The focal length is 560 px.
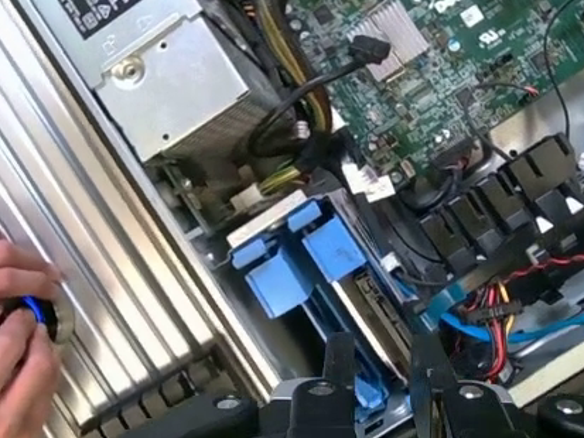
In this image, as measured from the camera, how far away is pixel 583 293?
306 millimetres

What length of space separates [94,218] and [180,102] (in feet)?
0.748

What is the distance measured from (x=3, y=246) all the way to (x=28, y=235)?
0.051 m

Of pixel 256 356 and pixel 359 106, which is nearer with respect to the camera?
pixel 256 356

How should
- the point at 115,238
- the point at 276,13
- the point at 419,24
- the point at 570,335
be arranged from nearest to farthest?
the point at 570,335 < the point at 276,13 < the point at 419,24 < the point at 115,238

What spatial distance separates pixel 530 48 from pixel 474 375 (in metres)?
0.241

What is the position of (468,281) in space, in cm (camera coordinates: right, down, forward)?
(7.4, 2.6, 22.9)

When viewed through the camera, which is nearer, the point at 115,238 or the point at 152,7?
the point at 152,7

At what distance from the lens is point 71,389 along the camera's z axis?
476 millimetres

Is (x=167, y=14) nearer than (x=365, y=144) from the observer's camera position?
Yes

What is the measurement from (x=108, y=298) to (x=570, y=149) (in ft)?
1.191

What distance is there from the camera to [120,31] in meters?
0.268

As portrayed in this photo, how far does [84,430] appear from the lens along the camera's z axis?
446 mm

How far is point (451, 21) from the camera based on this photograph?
38.8cm

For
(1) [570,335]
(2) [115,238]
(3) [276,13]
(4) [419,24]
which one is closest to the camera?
(1) [570,335]

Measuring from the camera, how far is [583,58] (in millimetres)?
377

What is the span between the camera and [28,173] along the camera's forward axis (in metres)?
0.468

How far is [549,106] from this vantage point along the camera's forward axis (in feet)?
1.282

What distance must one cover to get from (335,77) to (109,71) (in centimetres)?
12.4

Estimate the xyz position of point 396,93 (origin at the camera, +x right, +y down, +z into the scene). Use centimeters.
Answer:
(7.6, -9.1, 39.7)

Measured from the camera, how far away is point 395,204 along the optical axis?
41.9cm

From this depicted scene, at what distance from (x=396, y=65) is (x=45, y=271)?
0.313m

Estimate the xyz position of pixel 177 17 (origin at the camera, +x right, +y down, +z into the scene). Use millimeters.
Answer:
(-54, -95, 264)
